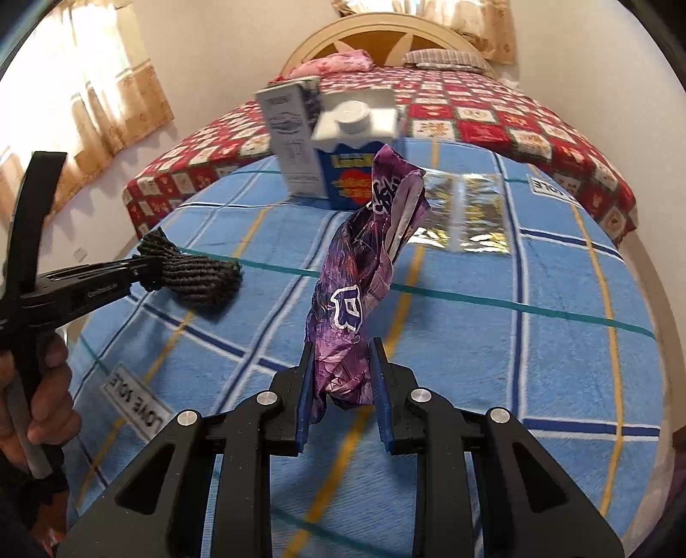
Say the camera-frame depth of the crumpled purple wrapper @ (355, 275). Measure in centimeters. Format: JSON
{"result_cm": 12.4}
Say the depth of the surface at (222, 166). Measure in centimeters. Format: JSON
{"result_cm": 58.6}
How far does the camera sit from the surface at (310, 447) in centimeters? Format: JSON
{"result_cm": 12.1}
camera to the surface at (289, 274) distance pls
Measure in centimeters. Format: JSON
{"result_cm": 20.9}
